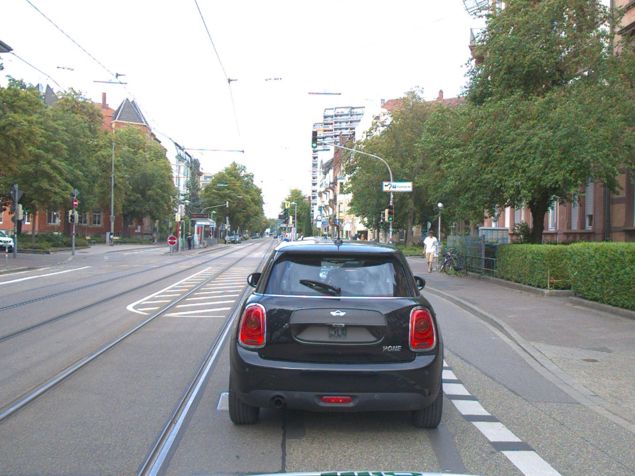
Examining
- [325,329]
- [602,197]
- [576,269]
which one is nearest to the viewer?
[325,329]

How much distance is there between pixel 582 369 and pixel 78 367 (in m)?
5.82

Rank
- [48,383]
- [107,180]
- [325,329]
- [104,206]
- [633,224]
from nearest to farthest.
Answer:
1. [325,329]
2. [48,383]
3. [633,224]
4. [107,180]
5. [104,206]

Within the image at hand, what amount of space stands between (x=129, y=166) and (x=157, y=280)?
60944mm

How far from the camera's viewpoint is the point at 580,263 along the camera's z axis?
1346 cm

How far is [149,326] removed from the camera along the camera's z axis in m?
10.7

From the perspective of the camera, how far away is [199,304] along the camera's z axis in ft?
46.4

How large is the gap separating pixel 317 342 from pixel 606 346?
6.17 m

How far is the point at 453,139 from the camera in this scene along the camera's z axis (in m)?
19.3

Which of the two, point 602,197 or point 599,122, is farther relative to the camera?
point 602,197

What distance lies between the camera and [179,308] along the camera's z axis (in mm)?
13348

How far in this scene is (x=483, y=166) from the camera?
1775 cm

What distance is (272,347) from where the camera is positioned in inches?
181

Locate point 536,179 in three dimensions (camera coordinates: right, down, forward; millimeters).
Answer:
(5914, -1507, 17107)

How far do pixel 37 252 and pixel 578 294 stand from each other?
139 feet

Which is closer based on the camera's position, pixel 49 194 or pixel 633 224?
pixel 633 224

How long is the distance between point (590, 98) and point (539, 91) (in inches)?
111

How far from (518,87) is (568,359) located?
1269 cm

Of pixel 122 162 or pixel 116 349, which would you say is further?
pixel 122 162

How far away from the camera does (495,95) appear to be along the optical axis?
19.3m

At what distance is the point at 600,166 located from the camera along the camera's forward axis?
16055mm

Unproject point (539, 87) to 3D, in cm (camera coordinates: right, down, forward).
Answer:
(673, -436, 1919)

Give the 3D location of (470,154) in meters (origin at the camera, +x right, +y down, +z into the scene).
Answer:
(4.38, -2.30, 18.27)
